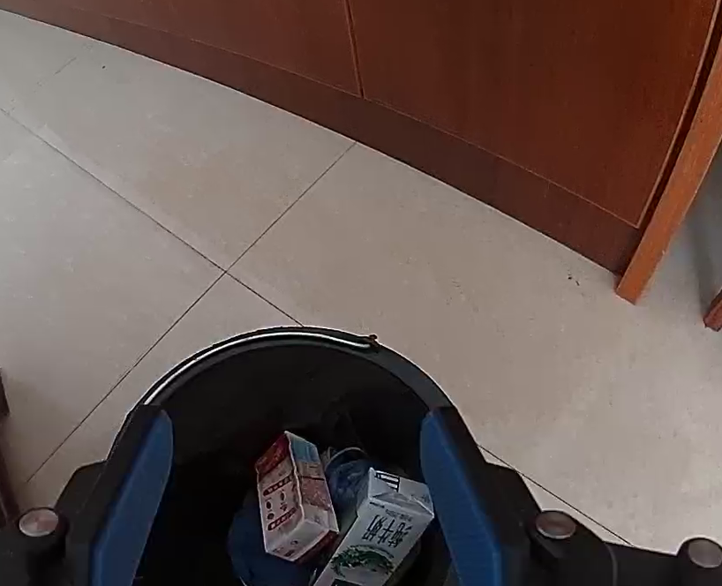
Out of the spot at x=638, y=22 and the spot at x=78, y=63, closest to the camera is the spot at x=638, y=22.
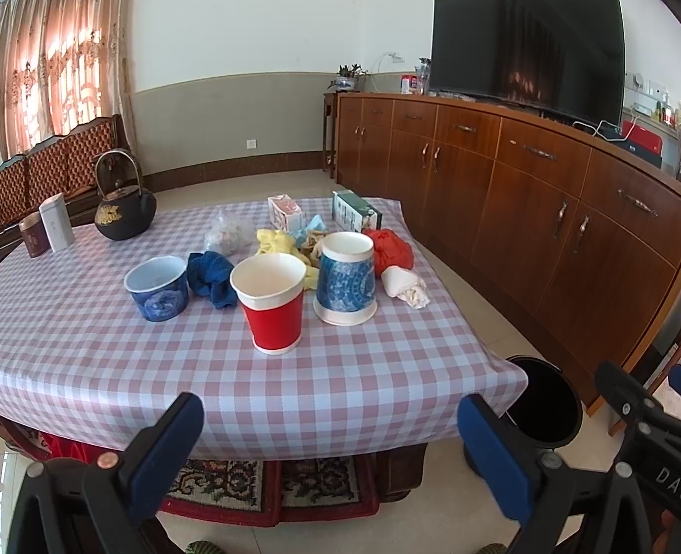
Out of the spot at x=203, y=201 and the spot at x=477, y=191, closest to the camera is the spot at x=477, y=191.
